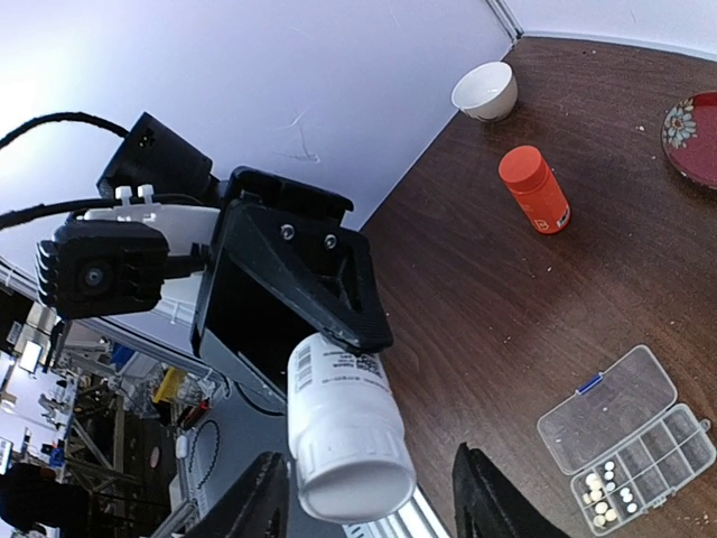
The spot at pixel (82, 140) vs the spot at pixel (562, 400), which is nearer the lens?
the spot at pixel (562, 400)
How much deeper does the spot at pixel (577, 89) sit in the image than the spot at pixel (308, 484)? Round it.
42 centimeters
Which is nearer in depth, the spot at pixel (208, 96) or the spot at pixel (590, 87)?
the spot at pixel (590, 87)
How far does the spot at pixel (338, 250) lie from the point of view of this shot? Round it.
17 centimeters
